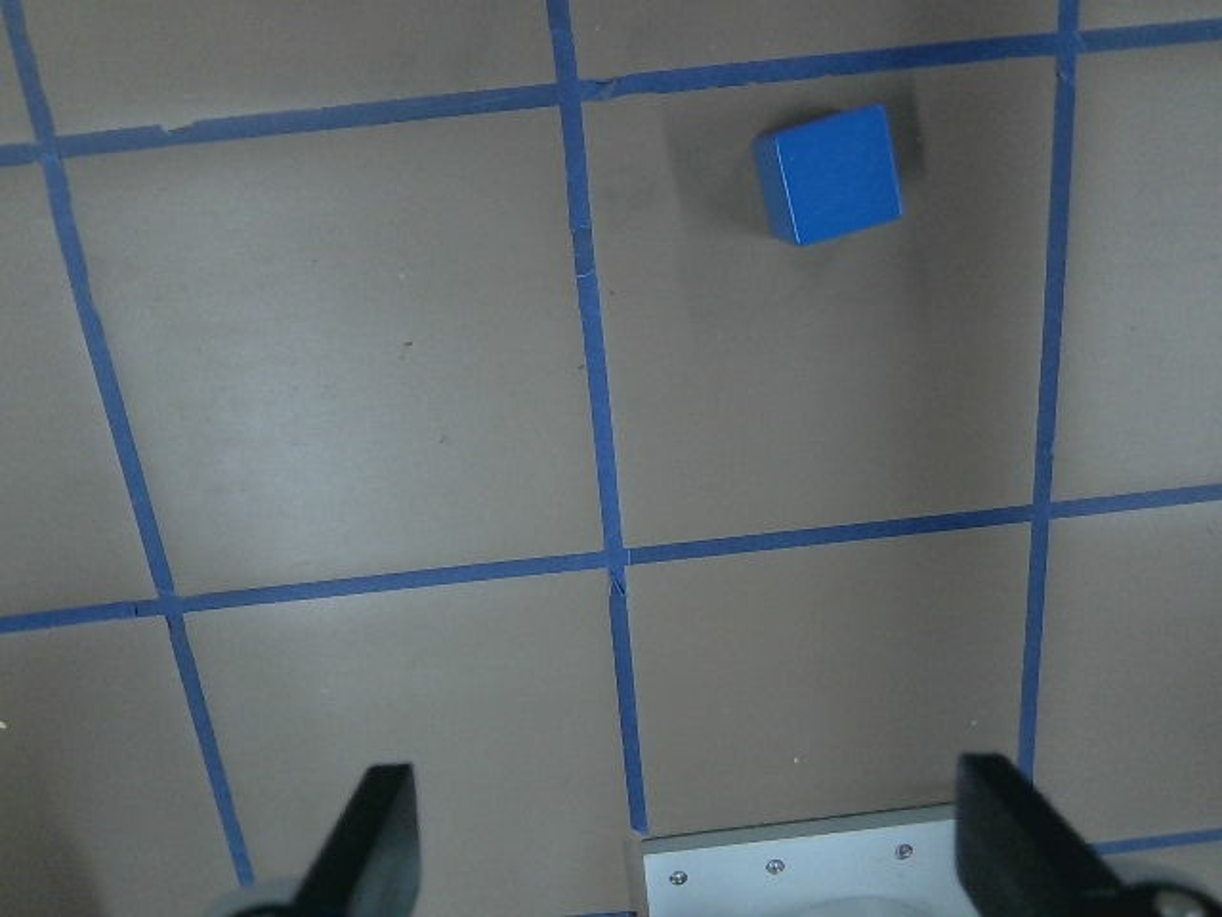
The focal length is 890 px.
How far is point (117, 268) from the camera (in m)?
0.432
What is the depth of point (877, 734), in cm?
53.4
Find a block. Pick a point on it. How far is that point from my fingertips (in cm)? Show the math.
Where the fingertips would meet: at (680, 778), depth ≈ 16.0 cm
Block: at (829, 176), depth ≈ 38.7 cm
Ahead = object depth - fingertip depth = 38.7 - 16.0 = 22.7 cm
Right of the fingertips ≈ 8.2 cm
Down from the fingertips ≈ -18.0 cm
Total distance = √(ahead² + right² + down²) = √(22.7² + 8.2² + (-18.0)²) = 30.1 cm
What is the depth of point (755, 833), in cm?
55.0
